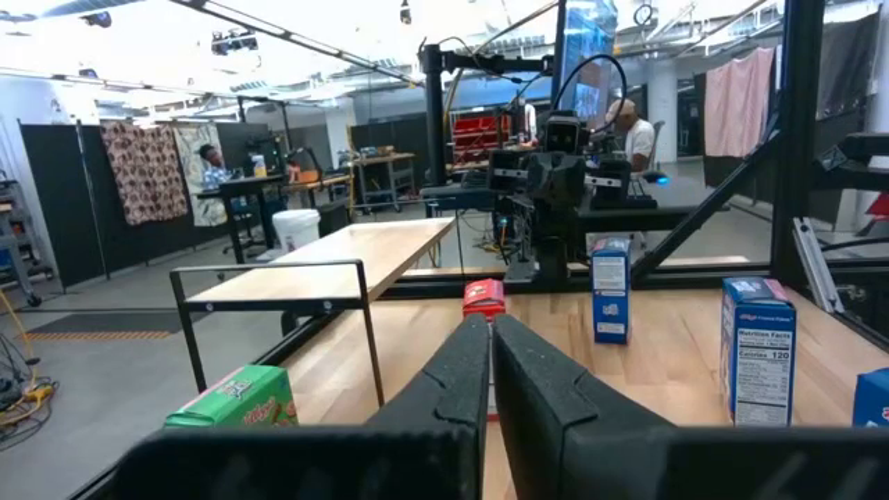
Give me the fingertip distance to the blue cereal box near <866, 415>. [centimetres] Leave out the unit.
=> 27.9
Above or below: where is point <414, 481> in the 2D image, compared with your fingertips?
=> below
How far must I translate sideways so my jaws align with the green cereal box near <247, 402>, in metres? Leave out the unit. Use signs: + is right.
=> -0.144
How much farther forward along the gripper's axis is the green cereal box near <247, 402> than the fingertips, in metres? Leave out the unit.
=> 0.149
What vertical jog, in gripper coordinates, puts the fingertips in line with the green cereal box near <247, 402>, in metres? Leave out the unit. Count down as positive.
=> 0.139
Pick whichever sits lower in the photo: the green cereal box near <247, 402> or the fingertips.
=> the green cereal box near <247, 402>
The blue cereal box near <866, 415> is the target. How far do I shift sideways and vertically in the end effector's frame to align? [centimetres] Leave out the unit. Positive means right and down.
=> (22.7, 11.8)
